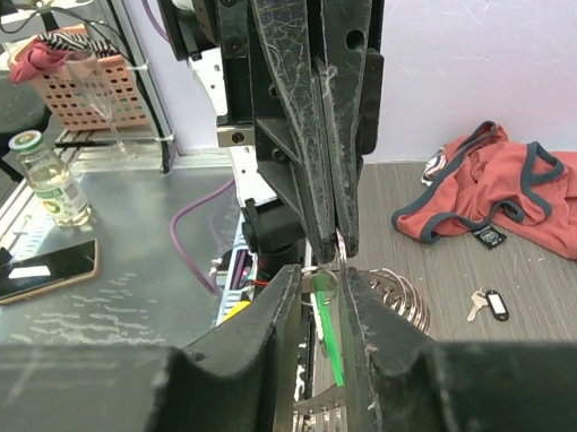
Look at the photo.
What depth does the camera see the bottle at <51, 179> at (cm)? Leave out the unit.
70.7
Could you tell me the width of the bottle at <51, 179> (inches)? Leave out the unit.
2.6
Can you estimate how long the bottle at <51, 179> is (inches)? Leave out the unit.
6.9
